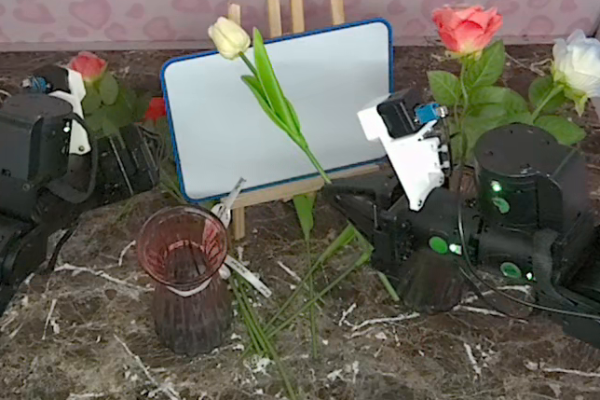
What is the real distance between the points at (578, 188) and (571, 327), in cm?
9.7
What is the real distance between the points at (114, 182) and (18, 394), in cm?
37.3
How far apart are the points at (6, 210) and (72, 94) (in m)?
0.160
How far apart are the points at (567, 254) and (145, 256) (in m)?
0.426
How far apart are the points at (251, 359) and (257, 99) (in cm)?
38.5
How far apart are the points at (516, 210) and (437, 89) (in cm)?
29.3
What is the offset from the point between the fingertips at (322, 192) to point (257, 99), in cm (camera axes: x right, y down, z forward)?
-6.0, -8.7, 2.9
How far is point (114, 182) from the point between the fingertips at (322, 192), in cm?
19.9
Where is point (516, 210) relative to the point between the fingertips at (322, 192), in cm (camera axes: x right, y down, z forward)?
11.3, -0.9, -16.6
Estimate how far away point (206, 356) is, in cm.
88.4
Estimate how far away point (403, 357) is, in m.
0.883
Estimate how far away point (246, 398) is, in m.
0.851
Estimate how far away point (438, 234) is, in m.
0.555
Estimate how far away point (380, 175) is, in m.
0.608
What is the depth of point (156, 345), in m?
0.887
